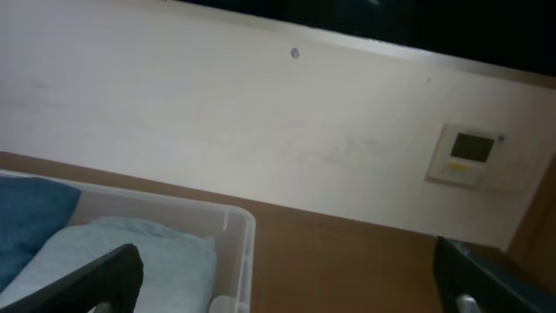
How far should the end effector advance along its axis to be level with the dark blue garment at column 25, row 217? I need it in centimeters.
12.4 centimeters
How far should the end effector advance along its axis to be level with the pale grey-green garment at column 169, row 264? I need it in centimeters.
11.2 centimeters
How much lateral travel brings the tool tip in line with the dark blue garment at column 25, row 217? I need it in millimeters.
218 millimeters to the left
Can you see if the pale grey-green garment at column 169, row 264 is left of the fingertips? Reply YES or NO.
YES
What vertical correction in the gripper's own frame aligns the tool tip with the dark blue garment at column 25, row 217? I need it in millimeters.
79 millimeters down
